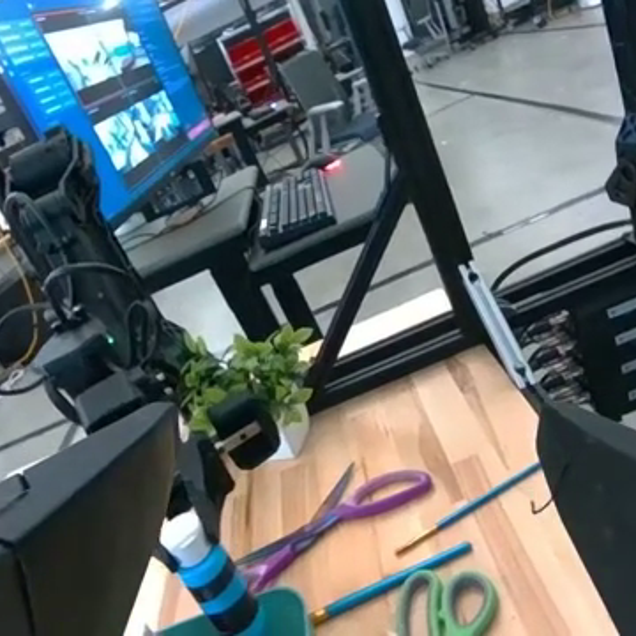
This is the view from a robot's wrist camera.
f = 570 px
(1) remaining fingertip advance to the blue-banded dark paint bottle at 211,576 (cm)? Round it.
Solution: Along the gripper's pointing direction, the blue-banded dark paint bottle at 211,576 lies ahead of the fingertips by 20 centimetres.
(2) Left or right: which way must the jaws travel to line up with the blue-banded dark paint bottle at 211,576?
Solution: With the gripper as reference, the blue-banded dark paint bottle at 211,576 sits to the left.
